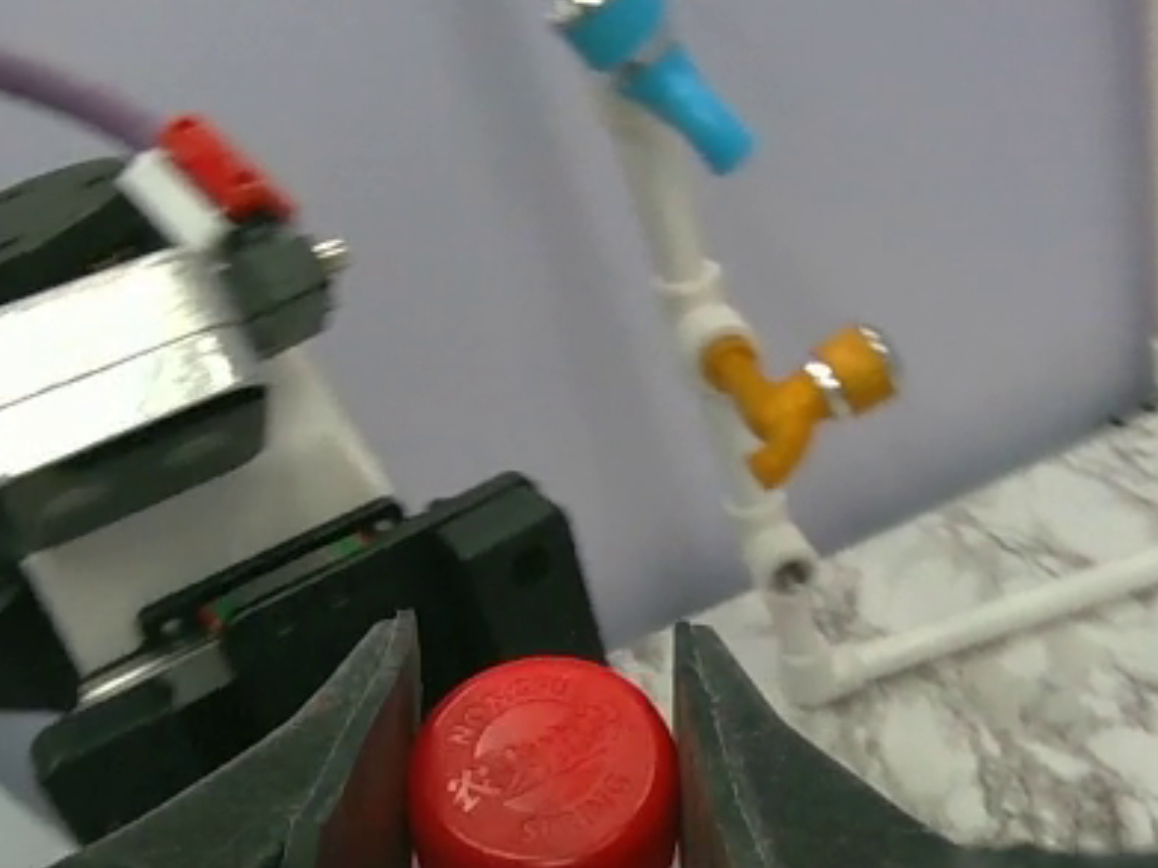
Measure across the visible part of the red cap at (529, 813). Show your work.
Real size ≈ 2.8 cm
Opposite edges: (410, 813), (676, 813)
Apparent size = 676 - 410 = 266 px
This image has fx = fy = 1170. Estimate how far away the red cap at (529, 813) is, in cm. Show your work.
Depth = focal length * real size / apparent size = 1170 * 2.8 / 266 = 12.3 cm
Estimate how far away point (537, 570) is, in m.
0.197
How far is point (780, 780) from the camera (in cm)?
9.2
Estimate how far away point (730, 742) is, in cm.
10.1
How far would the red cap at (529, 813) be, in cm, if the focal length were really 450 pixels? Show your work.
Depth = focal length * real size / apparent size = 450 * 2.8 / 266 = 4.7 cm
